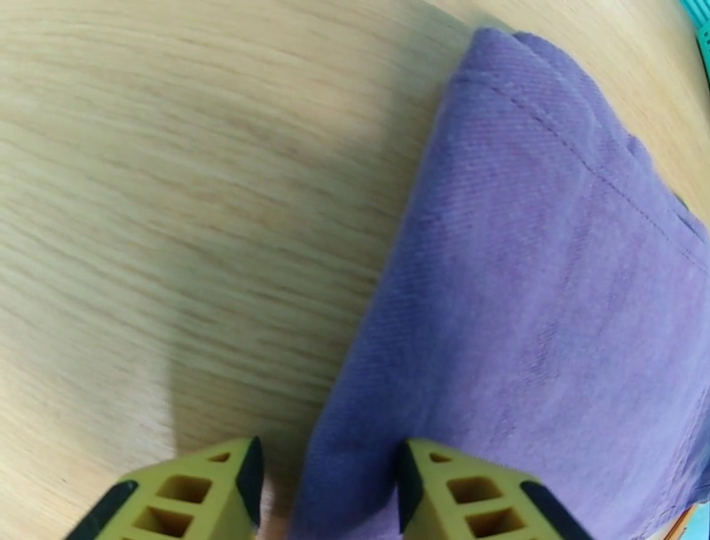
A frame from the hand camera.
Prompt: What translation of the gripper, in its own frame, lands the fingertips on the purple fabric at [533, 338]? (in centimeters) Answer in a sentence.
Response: To bring the fingertips to the purple fabric at [533, 338], the gripper must move 5.6cm to the right, 2.3cm up and 1.8cm forward.

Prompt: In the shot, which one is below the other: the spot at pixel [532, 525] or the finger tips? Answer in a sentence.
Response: In the shot, the spot at pixel [532, 525] is below the finger tips.

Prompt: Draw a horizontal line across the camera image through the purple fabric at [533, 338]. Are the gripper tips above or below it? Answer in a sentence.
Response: The gripper tips appear below the purple fabric at [533, 338] in the camera image.

